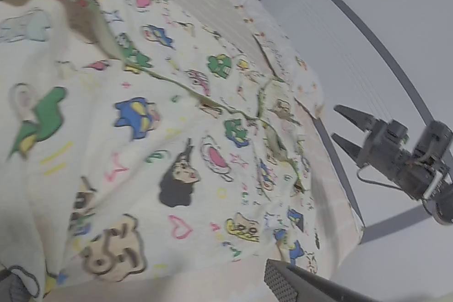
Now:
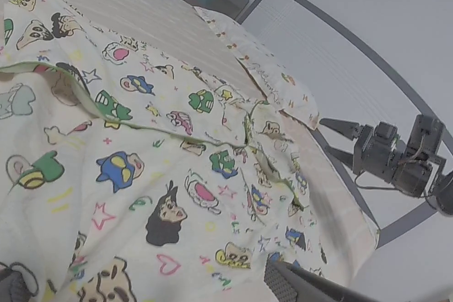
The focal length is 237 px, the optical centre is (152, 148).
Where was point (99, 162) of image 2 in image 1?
[117, 106]
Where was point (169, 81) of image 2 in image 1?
[189, 39]
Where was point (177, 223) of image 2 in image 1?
[190, 184]
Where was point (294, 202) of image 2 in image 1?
[296, 183]
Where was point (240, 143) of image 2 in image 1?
[253, 115]
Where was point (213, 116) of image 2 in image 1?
[229, 83]
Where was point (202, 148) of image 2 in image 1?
[218, 112]
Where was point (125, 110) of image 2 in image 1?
[145, 58]
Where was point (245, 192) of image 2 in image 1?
[254, 164]
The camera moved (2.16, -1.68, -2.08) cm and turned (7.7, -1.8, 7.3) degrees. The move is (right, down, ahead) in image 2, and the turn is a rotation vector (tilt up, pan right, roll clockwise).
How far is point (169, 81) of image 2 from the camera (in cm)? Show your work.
Same point in image 1: (189, 39)
Lens distortion: too large to triangulate
Depth by eye: about 37.5 cm
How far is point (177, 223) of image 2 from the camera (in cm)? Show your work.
Same point in image 1: (190, 184)
Lens distortion: small
With the camera's turn undone = (190, 184) rotated by (-7.7, 1.8, -7.3) degrees = (205, 212)
Parallax in x = 205 - 177 = 28 px
Pixels from centre = 205 - 152 = 53 px
Depth = (focal length * move right - pixels from centre * move ahead) / parallax = (237 * 2.16 - 53 * (-2.08)) / 28 = (511.92 - (-110.24)) / 28 = 622.16 / 28 = 22.2 cm
